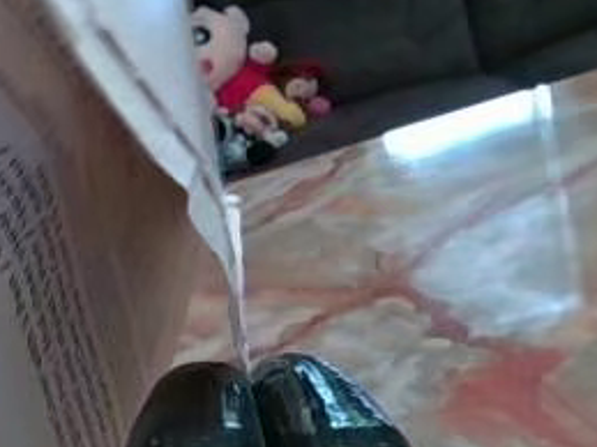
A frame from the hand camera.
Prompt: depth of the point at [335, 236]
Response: 21.4 in.

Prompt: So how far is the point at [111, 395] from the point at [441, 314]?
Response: 11.9 in.

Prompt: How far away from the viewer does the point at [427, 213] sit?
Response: 21.1 in.

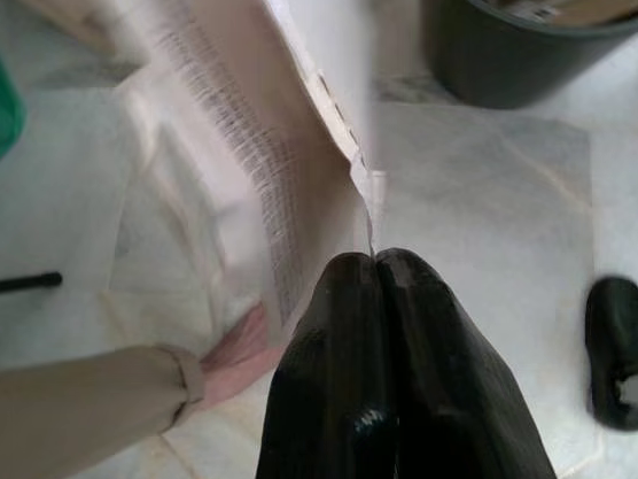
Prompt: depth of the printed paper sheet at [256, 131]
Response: 4.5 in.

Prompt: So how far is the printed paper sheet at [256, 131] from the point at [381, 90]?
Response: 23.1 in.

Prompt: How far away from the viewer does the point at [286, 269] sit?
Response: 4.9 in.

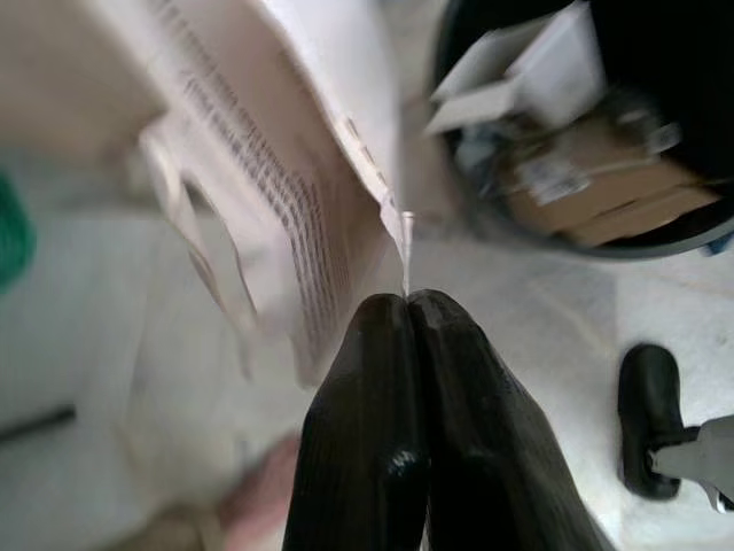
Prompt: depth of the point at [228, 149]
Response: 4.2 in.

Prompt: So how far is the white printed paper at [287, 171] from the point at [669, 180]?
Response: 17.1 in.

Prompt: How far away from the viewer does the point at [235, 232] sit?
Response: 4.3 in.

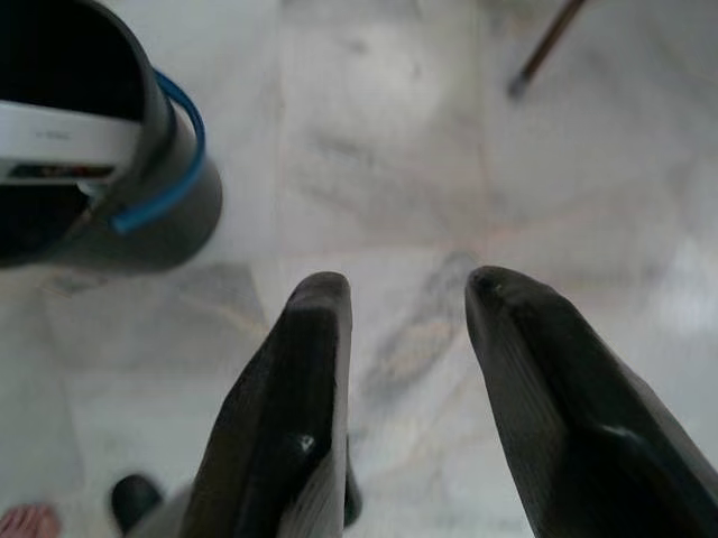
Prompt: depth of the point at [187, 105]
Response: 20.0 in.

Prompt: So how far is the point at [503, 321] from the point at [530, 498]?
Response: 1.1 in.

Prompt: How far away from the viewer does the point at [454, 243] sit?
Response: 26.6 in.

